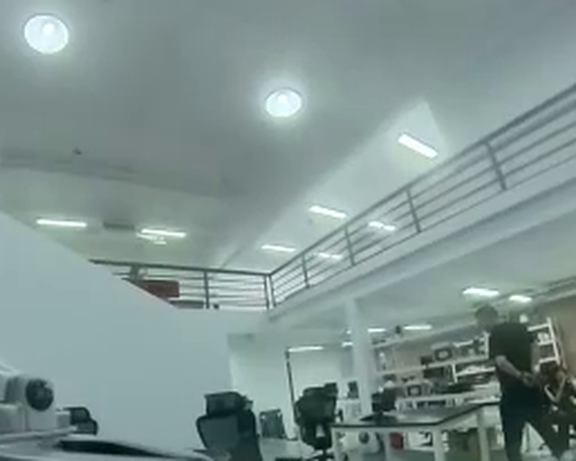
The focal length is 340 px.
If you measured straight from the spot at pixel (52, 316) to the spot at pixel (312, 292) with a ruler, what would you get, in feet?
12.2
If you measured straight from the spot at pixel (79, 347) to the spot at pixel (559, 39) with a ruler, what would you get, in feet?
20.3
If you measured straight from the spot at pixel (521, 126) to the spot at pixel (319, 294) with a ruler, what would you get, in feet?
11.8
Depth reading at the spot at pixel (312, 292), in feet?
17.6
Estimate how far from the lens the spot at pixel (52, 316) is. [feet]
10.1
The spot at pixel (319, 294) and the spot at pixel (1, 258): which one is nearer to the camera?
spot at pixel (1, 258)
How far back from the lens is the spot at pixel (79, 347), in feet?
10.1
